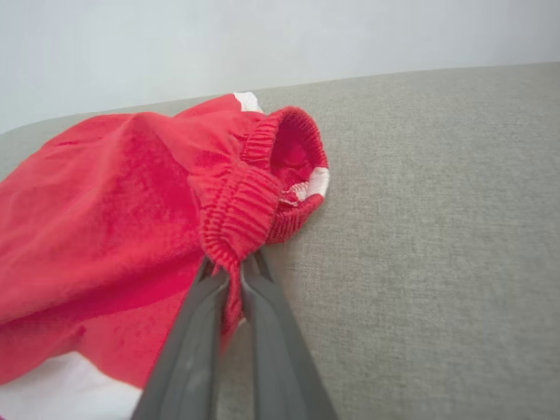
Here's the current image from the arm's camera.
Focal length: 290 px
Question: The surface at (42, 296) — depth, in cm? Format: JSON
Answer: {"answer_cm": 11.1}

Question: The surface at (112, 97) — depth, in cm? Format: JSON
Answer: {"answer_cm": 58.7}

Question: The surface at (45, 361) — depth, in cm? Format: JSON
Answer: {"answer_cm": 11.4}

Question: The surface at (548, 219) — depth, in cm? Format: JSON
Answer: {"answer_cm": 14.5}

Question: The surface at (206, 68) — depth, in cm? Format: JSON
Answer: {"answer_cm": 52.4}

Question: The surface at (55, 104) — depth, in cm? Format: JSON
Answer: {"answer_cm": 62.1}

